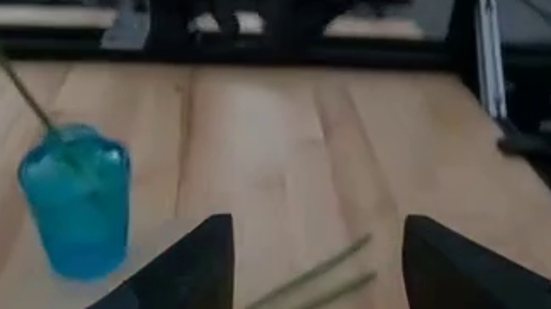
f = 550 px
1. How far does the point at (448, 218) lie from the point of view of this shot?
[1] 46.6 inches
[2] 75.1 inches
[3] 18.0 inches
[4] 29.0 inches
3
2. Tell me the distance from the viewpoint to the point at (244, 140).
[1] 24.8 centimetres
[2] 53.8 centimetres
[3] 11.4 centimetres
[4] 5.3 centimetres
2
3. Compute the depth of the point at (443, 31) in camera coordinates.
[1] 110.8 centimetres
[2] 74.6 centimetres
2
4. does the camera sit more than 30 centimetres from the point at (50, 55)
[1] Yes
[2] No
1
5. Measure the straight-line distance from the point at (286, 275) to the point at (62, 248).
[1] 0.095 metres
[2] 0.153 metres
2
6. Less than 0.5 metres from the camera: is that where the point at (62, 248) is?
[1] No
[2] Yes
2
